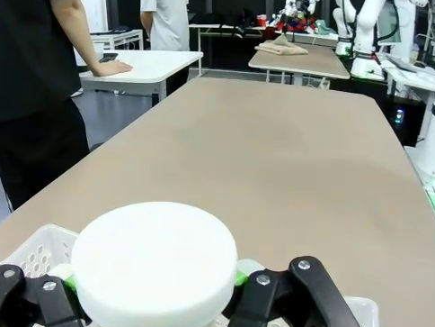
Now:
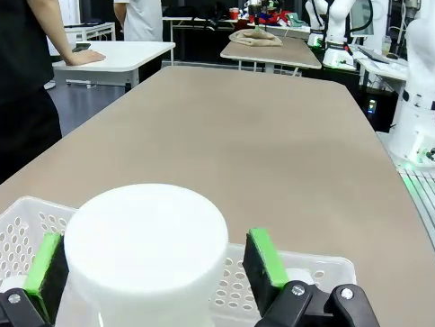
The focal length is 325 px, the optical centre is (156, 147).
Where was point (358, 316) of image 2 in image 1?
on the gripper
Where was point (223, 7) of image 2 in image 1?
[250, 14]
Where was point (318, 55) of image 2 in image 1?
[346, 64]
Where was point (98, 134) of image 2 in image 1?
[124, 151]
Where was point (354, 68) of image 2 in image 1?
[382, 78]
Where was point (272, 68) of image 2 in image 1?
[301, 78]
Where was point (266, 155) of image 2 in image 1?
[294, 176]
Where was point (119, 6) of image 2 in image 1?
[146, 15]
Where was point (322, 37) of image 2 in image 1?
[350, 45]
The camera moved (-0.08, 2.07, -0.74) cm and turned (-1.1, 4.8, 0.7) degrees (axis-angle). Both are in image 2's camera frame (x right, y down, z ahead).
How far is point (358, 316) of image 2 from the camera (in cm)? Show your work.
Match in image 1: it moves with the camera, so can't triangulate
Depth by eye ≈ 7.6 cm
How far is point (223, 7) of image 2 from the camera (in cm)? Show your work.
Match in image 1: (250, 14)
Lens distortion: too large to triangulate
Depth by eye ≈ 412.9 cm
